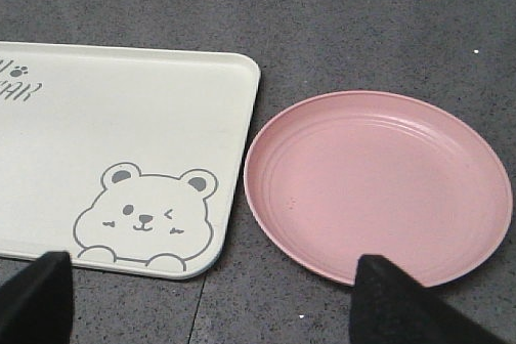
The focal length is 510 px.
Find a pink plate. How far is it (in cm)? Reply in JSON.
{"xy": [356, 173], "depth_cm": 42.5}
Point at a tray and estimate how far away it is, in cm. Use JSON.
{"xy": [99, 154], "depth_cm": 46.6}
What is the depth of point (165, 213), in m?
0.41
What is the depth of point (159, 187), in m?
0.43
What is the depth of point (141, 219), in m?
0.41
